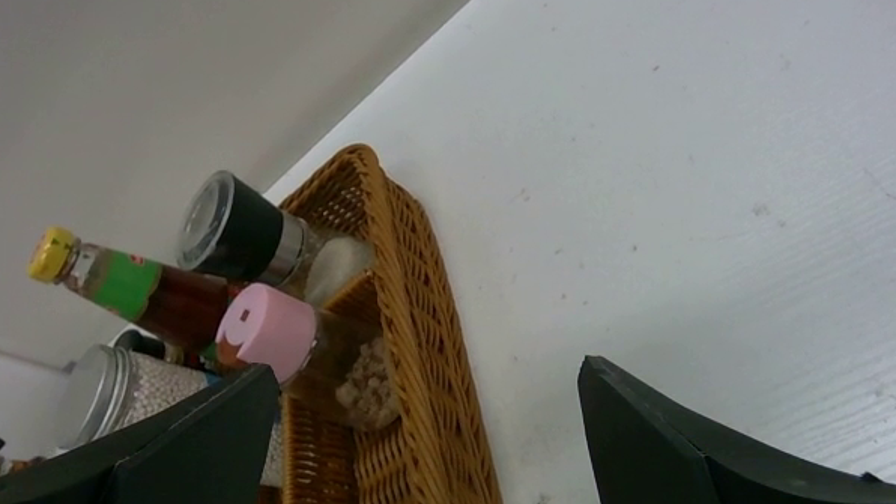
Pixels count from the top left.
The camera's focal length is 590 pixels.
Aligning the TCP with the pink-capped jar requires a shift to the left.
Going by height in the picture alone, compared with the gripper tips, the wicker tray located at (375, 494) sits lower.
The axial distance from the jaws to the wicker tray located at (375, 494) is 5.4 centimetres.
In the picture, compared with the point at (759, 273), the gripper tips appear lower.
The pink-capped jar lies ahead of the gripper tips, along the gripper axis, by 10.2 centimetres.
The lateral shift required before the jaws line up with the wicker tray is 3.7 centimetres to the left.
